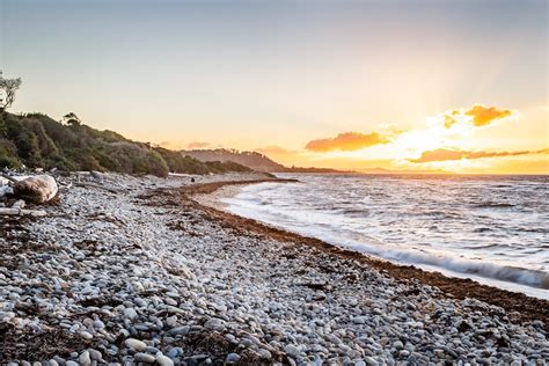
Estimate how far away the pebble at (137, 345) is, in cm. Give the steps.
Opposite edges: (124, 341), (146, 347)
True size ≈ 24.5 cm
Apparent size = √((146 − 124)² + (347 − 341)²) = 23 px
Focal length ≈ 400 px
Distance = focal length × true size / apparent size = 400 × 24.5 / 23 = 426.1 cm
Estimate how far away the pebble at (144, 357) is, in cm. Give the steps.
Opposite edges: (134, 356), (155, 359)
True size ≈ 21.9 cm
Apparent size = √((155 − 134)² + (359 − 356)²) = 21 px
Distance = focal length × true size / apparent size = 400 × 21.9 / 21 = 417.1 cm
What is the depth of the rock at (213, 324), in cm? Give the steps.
Opposite edges: (204, 323), (224, 328)
True size ≈ 25.2 cm
Apparent size = √((224 − 204)² + (328 − 323)²) = 21 px
Distance = focal length × true size / apparent size = 400 × 25.2 / 21 = 480.0 cm
